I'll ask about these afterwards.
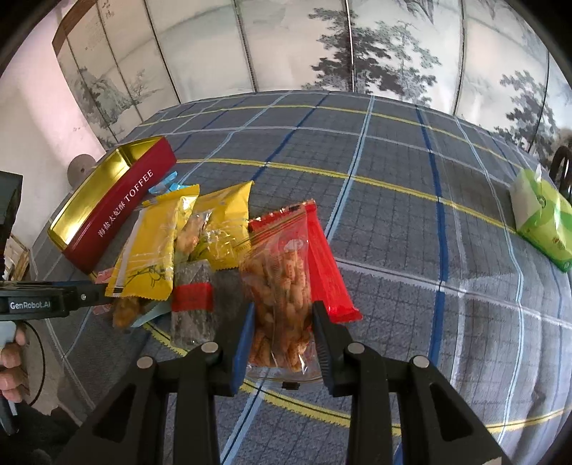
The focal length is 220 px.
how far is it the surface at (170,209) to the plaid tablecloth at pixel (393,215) 19 cm or so.
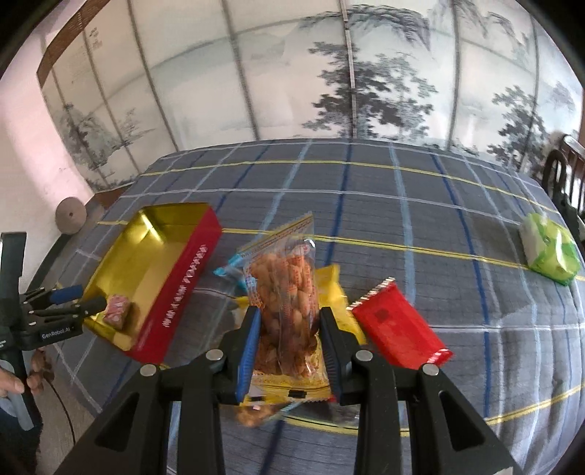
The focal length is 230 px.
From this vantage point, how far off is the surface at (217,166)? About 51 cm.
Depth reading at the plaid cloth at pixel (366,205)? Around 33 cm.
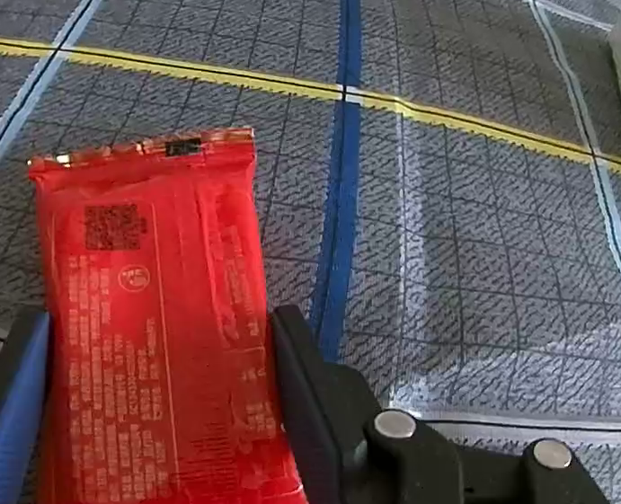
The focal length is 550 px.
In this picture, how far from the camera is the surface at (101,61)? The camera is 17 cm from the surface at (101,61).
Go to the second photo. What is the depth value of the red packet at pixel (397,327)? The camera is 19 cm from the red packet at pixel (397,327).
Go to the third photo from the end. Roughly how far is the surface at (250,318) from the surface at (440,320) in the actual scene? It's about 13 cm.
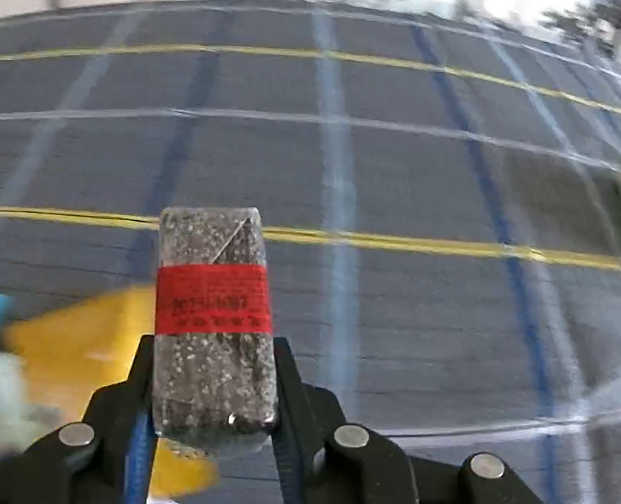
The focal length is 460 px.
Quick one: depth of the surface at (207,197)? I'd estimate 25 cm.
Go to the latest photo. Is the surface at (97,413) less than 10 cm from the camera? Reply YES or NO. YES
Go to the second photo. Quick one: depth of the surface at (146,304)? Close to 27 cm.
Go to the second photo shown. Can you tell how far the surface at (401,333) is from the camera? I'd estimate 19 cm.
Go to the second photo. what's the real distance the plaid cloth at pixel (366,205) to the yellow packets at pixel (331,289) Roughly 17 cm.
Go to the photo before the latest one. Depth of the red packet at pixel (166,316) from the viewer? 11 cm from the camera.
